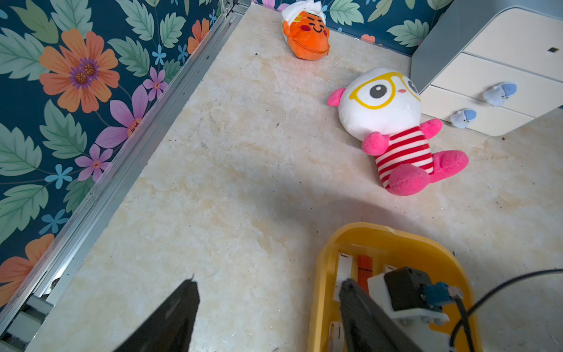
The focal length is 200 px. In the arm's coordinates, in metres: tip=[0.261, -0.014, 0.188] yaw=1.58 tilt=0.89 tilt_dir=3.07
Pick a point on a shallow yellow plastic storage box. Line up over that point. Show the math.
Shallow yellow plastic storage box: at (396, 248)
Where the gripper would land: (261, 276)
Error right in the picture: about 0.176 m
Error up in the picture: about 0.029 m
Picture right, in the arm's axes = (cos(yaw), sin(yaw)) = (cos(1.58), sin(1.58)) = (-0.009, 1.000)
Picture up, in the arm's axes = (-sin(yaw), cos(yaw)) = (-1.000, -0.009)
Move = error right * picture right + error up * picture up = 0.176 * (-0.009, 1.000) + 0.029 * (-1.000, -0.009) = (-0.031, 0.176) m
Goal = tip + move = (0.261, -0.014) + (-0.031, 0.176) = (0.230, 0.162) m
Distance to move = sqrt((-0.031)^2 + 0.176^2) = 0.179 m
Lined up before moving (within 0.02 m)? 0.179 >= 0.02, so no
